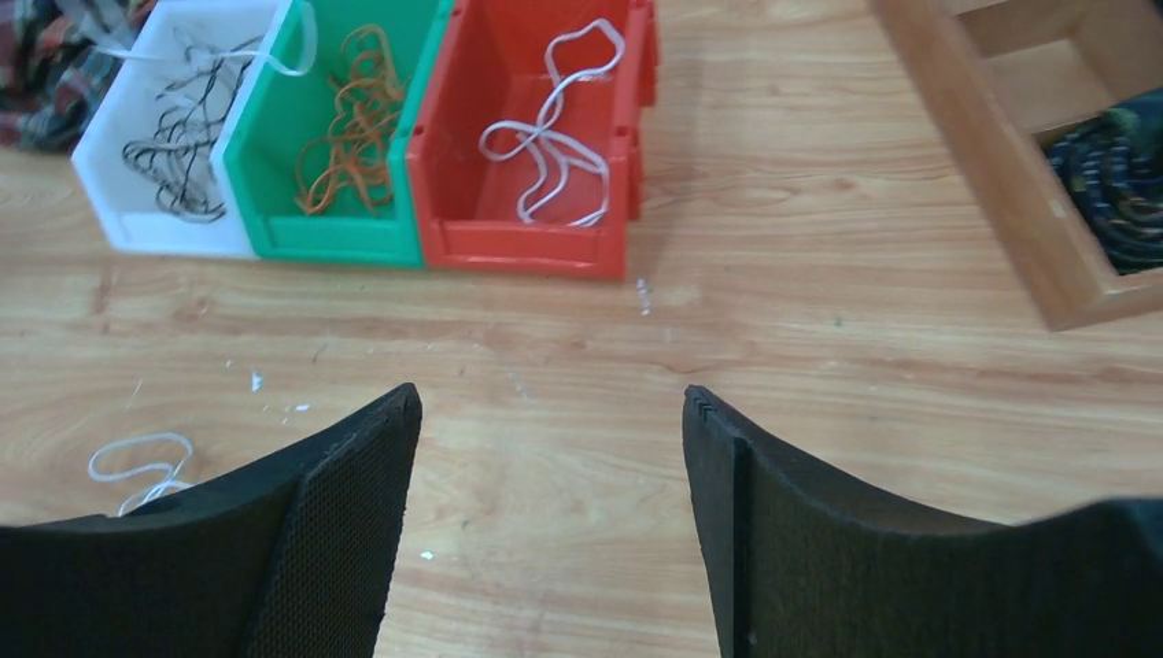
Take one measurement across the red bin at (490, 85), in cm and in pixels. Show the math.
Physical size: about 12.4 cm
Edge pixels: (416, 125), (639, 140)
Size in pixels = sqrt((639 - 416)^2 + (140 - 125)^2) = 224 px
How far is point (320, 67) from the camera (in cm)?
40.3
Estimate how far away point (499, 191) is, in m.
0.39
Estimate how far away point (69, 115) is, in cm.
49.4
